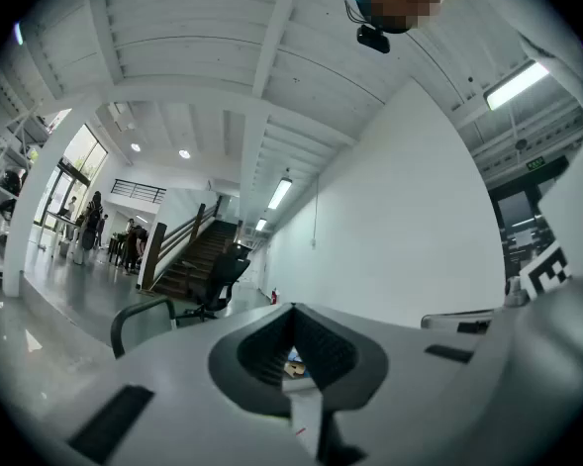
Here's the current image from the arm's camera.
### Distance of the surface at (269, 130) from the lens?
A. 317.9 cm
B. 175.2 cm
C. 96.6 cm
B.

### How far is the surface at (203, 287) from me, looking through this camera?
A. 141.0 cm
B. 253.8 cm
A.

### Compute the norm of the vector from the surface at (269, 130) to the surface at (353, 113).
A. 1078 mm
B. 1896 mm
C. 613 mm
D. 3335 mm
A.

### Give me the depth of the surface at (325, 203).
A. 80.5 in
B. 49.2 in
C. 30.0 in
A.

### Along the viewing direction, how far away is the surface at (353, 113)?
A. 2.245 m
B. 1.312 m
B.

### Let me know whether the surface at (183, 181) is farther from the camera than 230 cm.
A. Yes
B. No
A.

